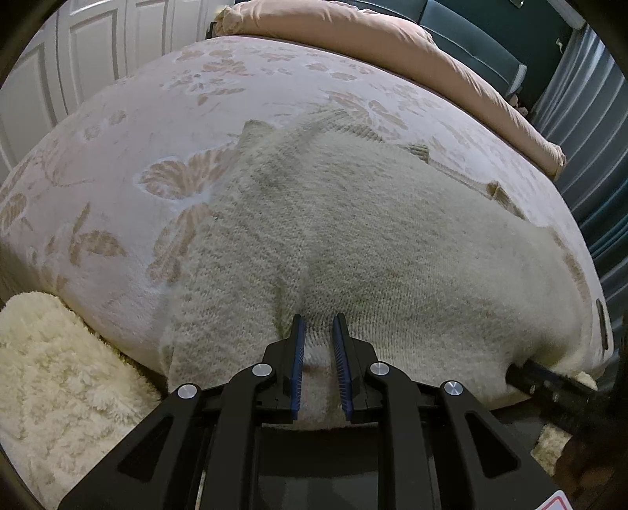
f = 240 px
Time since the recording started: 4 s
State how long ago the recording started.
The recording started 4 seconds ago.
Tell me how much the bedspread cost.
I can't tell its price from a photo.
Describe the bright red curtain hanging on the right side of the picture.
The curtain on the right isn't red; it's a grayish blue and hangs in folds.
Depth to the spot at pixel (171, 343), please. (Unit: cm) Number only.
9.4
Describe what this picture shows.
A black two-fingered gripper is in front of a light knitted garment lying on a bed with a pale leaf-patterned cover, with white paneled doors and a blue-gray curtain in the background.
